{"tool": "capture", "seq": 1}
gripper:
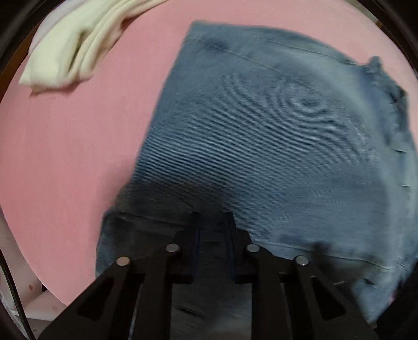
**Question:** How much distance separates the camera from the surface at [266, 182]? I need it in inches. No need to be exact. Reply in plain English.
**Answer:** Approximately 5 inches.

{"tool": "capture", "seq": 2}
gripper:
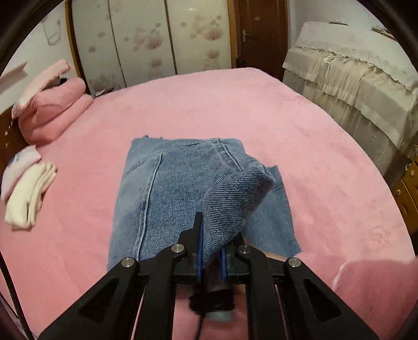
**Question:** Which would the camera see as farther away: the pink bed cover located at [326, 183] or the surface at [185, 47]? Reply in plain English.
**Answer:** The surface at [185, 47] is deeper.

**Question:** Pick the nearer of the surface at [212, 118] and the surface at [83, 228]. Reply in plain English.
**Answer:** The surface at [83, 228].

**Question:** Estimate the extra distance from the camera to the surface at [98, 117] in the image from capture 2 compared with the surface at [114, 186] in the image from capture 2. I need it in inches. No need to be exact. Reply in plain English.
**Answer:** 15 inches.

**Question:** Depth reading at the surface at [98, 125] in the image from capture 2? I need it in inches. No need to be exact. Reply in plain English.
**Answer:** Maybe 24 inches.

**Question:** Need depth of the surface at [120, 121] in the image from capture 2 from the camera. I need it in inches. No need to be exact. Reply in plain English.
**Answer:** Its depth is about 23 inches.

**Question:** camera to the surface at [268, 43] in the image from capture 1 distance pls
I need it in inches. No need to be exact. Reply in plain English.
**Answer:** 5 inches or so.

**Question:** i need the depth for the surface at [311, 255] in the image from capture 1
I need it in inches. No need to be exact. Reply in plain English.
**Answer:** I'd say 5 inches.

